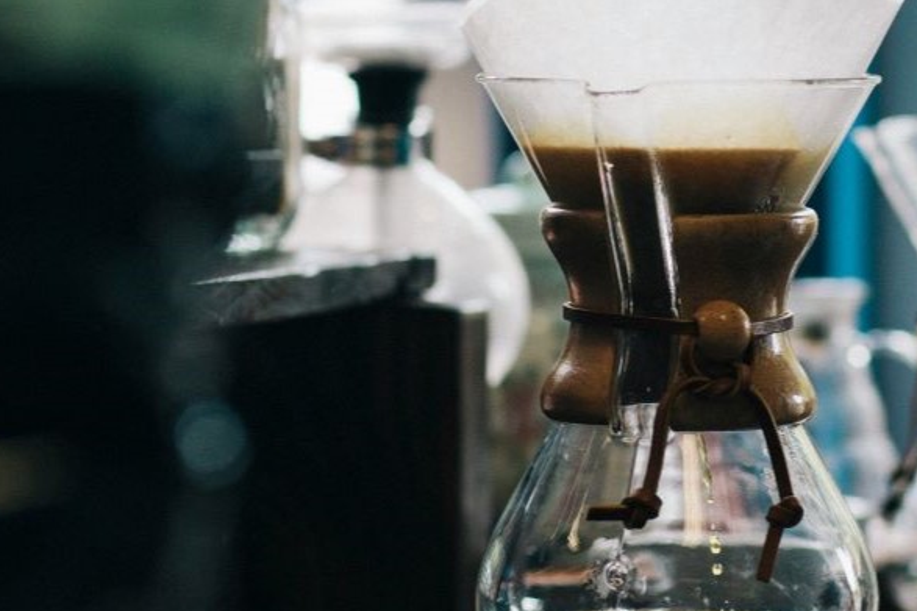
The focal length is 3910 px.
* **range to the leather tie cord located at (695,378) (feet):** 4.1
